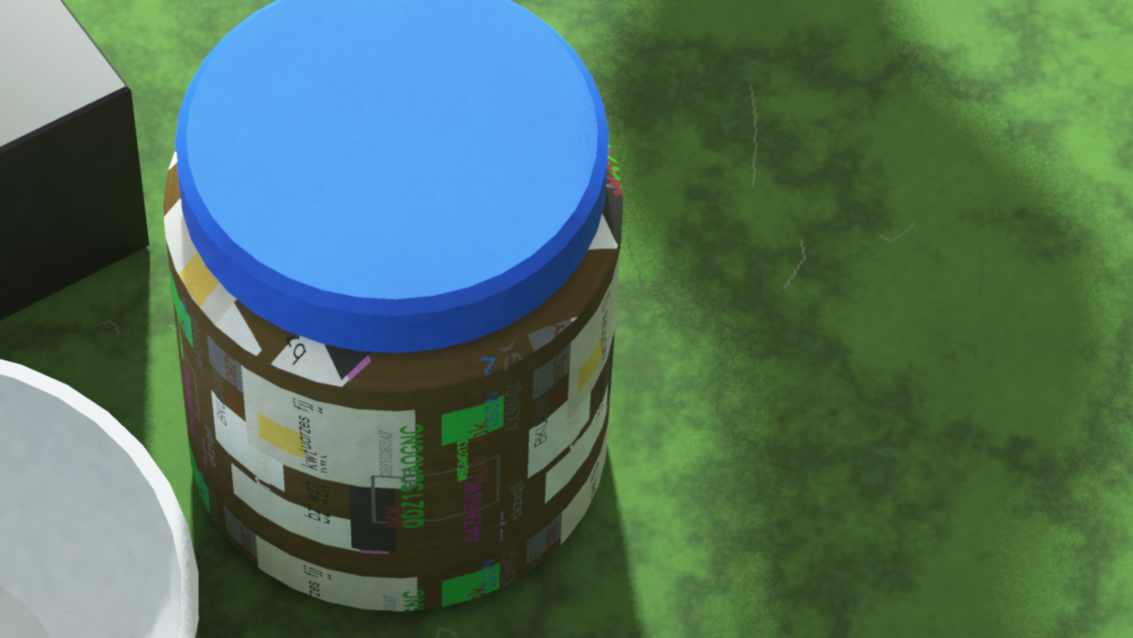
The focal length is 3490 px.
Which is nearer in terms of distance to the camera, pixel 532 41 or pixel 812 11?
pixel 532 41

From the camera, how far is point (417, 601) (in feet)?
2.154

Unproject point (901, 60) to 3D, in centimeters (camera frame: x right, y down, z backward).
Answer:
(7.2, -5.5, -74.7)

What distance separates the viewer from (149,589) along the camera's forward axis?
639 mm

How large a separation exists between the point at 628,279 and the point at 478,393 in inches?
4.47

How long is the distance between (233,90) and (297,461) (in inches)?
2.65

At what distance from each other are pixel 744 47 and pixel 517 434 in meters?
0.156

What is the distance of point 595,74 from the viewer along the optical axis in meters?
0.742

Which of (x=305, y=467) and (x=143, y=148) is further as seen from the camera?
(x=143, y=148)

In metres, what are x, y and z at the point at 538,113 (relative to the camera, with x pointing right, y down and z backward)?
(-0.005, -0.036, -0.608)

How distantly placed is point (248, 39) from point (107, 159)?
7.7cm

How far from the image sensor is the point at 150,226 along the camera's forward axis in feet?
2.349

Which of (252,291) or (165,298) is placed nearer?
(252,291)

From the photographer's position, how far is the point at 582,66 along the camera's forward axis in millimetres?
616

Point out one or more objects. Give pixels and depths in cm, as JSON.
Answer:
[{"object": "jar", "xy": [395, 294], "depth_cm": 58.5}]

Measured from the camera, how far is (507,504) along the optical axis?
63.9cm

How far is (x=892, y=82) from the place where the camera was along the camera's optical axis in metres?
0.743

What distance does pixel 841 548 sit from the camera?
0.676 metres
